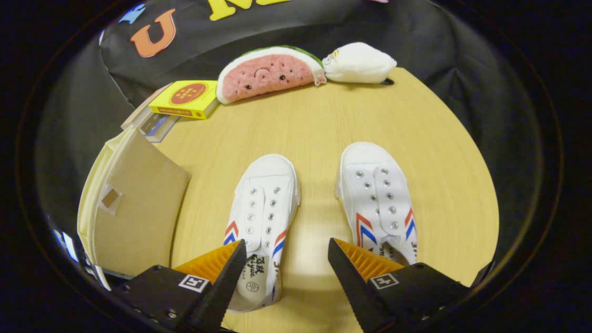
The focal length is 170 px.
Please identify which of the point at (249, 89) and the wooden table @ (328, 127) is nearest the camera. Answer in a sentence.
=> Weighing the point at (249, 89) against the wooden table @ (328, 127) for camera distance, the nearer is the wooden table @ (328, 127).
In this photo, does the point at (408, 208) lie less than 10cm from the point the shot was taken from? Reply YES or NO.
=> NO
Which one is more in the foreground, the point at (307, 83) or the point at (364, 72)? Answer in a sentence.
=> Weighing the point at (307, 83) against the point at (364, 72) for camera distance, the nearer is the point at (364, 72).
